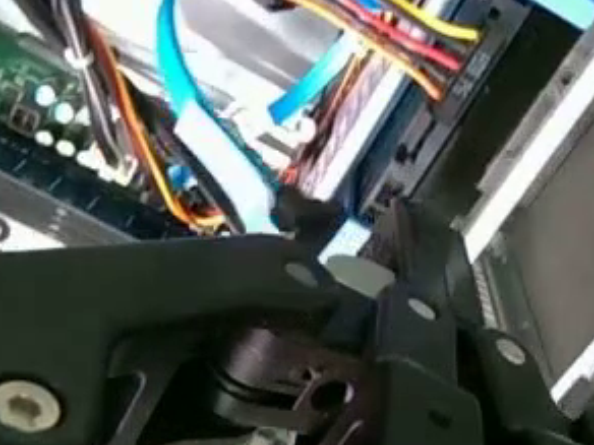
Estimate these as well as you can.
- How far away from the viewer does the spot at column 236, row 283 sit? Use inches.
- Around 4.1 in
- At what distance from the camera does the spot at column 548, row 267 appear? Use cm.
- Around 30.2 cm
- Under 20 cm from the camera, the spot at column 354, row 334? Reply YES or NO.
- YES
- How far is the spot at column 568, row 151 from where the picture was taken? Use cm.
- Around 33.9 cm
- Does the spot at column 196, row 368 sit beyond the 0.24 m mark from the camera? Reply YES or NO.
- NO
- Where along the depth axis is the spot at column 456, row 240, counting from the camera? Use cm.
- Around 15.2 cm
